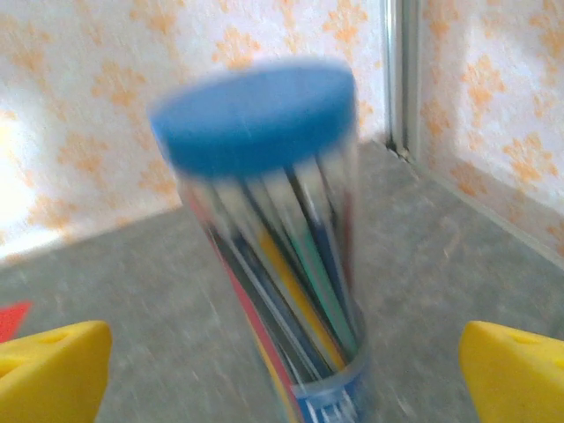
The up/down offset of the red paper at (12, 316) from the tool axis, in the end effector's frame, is 0.181 m down.
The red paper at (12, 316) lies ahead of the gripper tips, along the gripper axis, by 0.198 m.
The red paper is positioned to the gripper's left.
